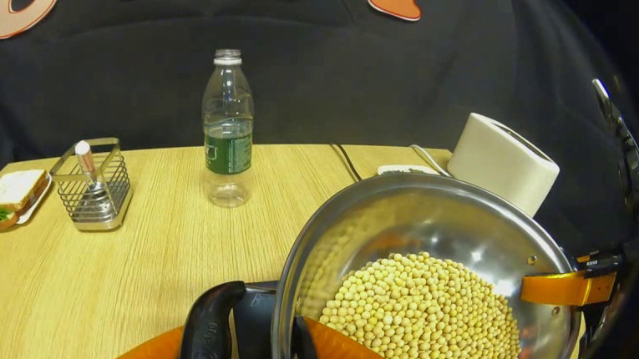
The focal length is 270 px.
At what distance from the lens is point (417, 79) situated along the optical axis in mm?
550

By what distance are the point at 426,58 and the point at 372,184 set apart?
1.705ft

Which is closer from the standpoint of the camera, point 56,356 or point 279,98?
point 56,356

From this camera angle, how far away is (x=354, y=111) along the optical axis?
55.3 cm

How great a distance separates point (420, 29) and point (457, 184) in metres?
0.485

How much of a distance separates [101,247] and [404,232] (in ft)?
0.941

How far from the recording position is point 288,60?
0.455 metres

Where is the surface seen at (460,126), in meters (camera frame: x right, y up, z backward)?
(0.393, 0.162, -0.634)

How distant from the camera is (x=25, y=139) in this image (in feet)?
0.960

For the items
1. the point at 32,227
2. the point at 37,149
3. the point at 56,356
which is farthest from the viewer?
the point at 37,149

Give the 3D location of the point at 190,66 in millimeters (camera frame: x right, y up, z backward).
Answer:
(-218, 243, -403)

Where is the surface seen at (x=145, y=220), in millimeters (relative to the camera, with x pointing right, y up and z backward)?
(-186, -51, -238)

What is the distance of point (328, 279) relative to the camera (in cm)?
16.5

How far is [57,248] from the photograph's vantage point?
0.162 metres

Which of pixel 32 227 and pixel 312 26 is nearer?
pixel 32 227

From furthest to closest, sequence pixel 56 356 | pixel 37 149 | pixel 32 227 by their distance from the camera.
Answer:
pixel 37 149 > pixel 32 227 > pixel 56 356

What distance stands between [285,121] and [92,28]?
17.61 inches

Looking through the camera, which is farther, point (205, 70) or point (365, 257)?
point (205, 70)

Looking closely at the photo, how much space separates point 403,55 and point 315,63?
0.688ft

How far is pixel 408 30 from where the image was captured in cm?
47.7

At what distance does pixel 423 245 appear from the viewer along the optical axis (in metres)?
0.219

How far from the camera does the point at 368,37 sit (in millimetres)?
471

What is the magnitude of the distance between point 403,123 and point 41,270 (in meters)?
0.706
